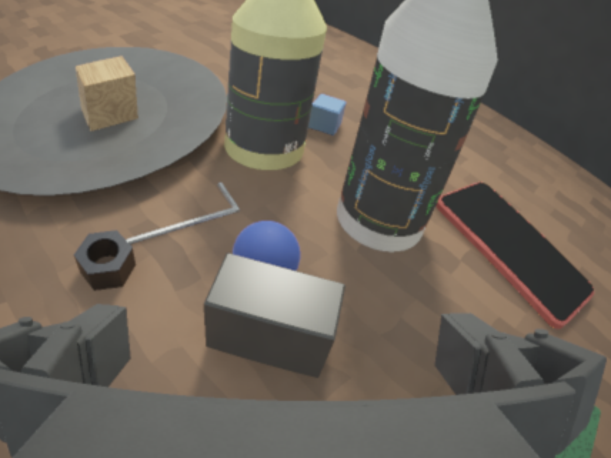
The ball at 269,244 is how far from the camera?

about 9.2 inches

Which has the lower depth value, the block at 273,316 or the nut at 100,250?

the block

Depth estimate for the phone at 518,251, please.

about 12.1 inches

